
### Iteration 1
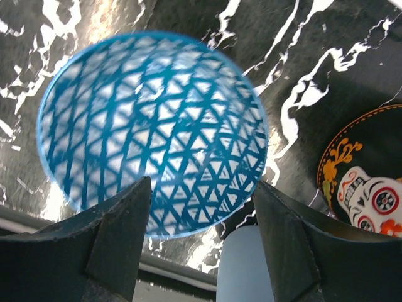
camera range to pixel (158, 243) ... 9.4 in
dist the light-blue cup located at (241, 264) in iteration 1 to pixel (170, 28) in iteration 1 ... 6.8 in
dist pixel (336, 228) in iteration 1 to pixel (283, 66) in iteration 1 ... 4.8 in

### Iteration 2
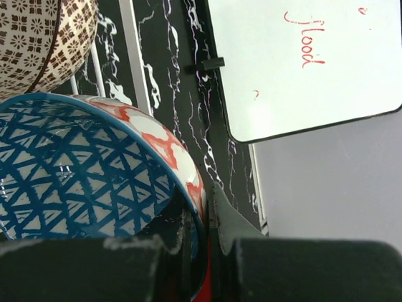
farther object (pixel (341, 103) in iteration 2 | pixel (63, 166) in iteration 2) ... pixel (341, 103) in iteration 2
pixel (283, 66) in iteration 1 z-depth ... 6.5 in

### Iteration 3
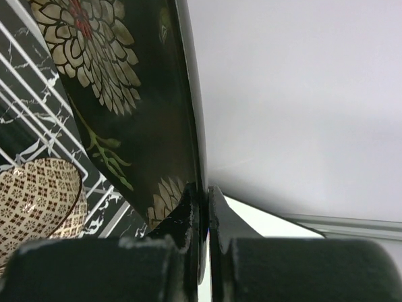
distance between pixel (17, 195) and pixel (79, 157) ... 4.0 in
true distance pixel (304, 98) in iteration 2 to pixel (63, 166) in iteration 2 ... 14.5 in
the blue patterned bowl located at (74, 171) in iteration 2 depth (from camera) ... 6.3 in
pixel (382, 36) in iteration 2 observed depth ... 16.5 in
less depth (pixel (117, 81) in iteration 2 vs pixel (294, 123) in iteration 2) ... pixel (117, 81) in iteration 2
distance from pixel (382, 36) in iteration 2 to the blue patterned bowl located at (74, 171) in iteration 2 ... 18.6 in
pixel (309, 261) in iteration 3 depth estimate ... 1.2 in
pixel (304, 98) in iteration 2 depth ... 16.8 in
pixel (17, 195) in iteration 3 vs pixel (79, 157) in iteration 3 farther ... pixel (79, 157) in iteration 3
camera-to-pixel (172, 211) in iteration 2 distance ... 3.9 in
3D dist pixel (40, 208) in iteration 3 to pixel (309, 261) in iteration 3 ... 12.1 in
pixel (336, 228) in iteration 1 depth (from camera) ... 3.0 in
